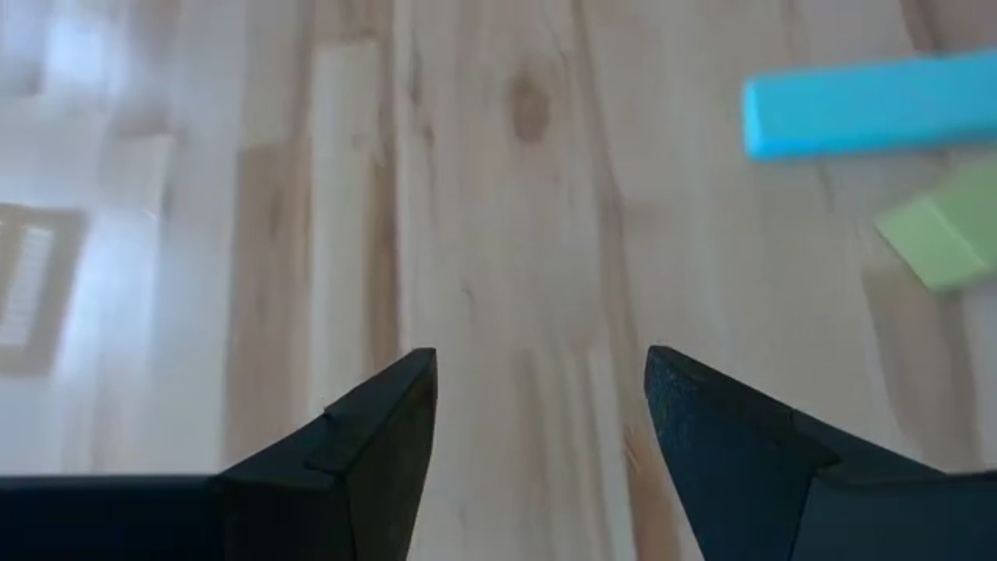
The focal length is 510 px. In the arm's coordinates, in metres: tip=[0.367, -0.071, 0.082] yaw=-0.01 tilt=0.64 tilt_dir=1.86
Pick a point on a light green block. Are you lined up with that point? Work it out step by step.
Light green block: pixel (940, 231)
Where the gripper would land if lowered vertically: (580, 394)
Gap right in the picture ≈ 0.122 m
Gap up in the picture ≈ 0.050 m
Picture right, in the arm's axes = (cos(yaw), sin(yaw)) = (cos(-0.01), sin(-0.01)) = (1.000, -0.010)
Picture up, in the arm's axes = (-sin(yaw), cos(yaw)) = (0.010, 1.000)
Move = gap right × picture right + gap up × picture up = 0.122 × (1.000, -0.010) + 0.050 × (0.010, 1.000) = (0.122, 0.049) m
Target = tip + move = (0.367, -0.071) + (0.122, 0.049) = (0.489, -0.022) m
Distance to move = √(0.122² + 0.049²) = 0.131 m
Lined up (within 0.02 m)? 0.131 ≥ 0.02, so no
